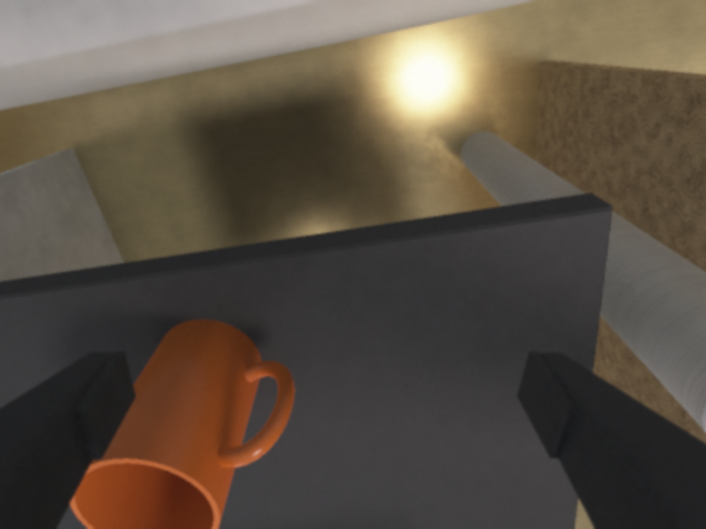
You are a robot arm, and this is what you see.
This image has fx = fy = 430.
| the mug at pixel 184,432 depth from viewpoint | 216 mm |
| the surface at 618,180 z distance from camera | 677 mm |
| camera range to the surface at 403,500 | 385 mm |
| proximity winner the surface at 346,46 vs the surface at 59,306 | The surface at 59,306 |
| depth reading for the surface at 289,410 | 240 mm |
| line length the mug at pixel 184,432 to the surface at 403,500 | 246 mm |
